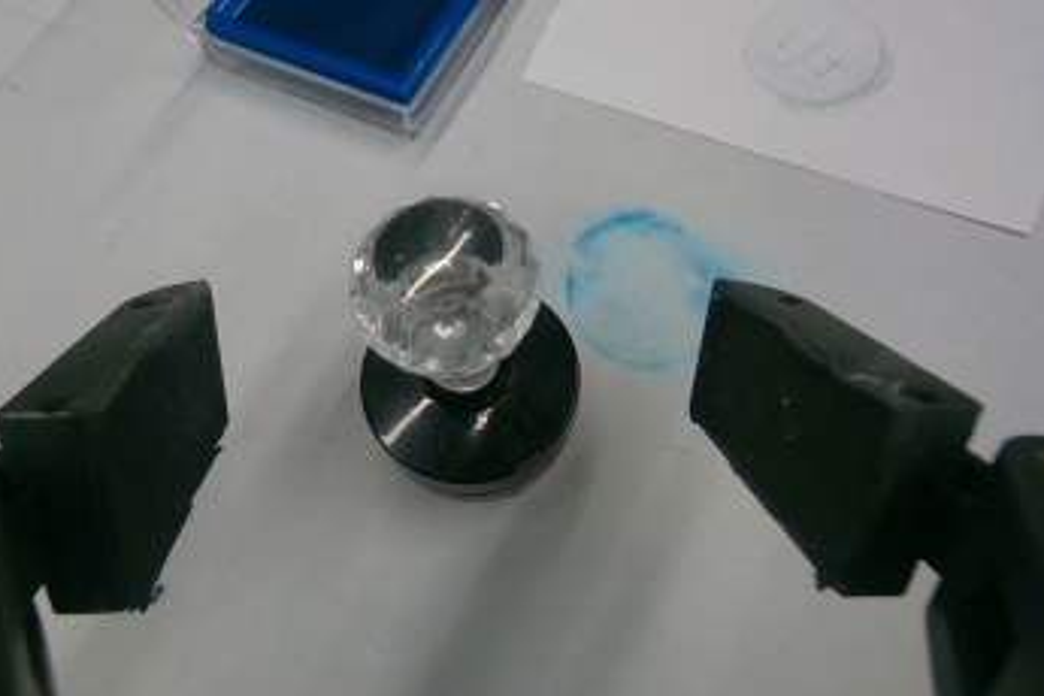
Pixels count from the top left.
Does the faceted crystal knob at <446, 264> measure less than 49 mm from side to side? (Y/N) Y
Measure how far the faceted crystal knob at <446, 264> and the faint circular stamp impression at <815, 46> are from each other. 170 mm
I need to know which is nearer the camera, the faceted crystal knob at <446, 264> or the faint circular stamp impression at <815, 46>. the faceted crystal knob
